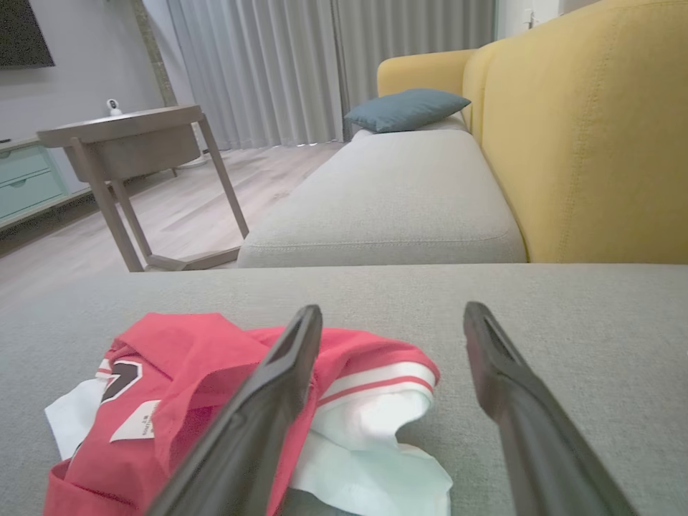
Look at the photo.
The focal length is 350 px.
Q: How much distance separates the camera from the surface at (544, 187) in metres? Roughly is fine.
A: approximately 0.5 metres
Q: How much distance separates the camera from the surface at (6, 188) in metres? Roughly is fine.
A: approximately 2.0 metres
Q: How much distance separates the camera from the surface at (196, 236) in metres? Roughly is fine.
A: approximately 1.8 metres
